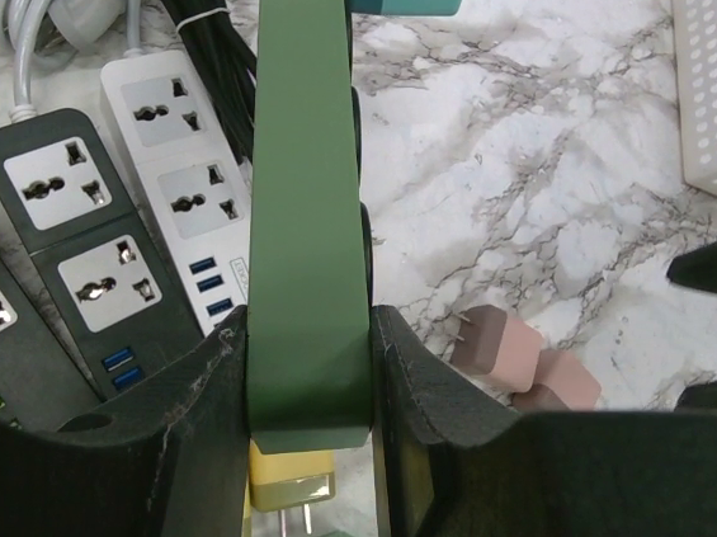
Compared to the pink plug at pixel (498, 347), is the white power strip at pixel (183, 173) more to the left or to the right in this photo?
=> left
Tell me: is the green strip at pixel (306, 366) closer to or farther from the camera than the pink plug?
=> closer
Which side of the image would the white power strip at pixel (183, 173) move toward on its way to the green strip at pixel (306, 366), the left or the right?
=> right
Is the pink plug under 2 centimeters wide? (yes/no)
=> no
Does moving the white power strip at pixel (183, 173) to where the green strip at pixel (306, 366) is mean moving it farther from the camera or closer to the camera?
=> closer
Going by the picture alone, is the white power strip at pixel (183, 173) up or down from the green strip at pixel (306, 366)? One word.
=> up
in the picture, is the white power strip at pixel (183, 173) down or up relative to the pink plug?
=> up
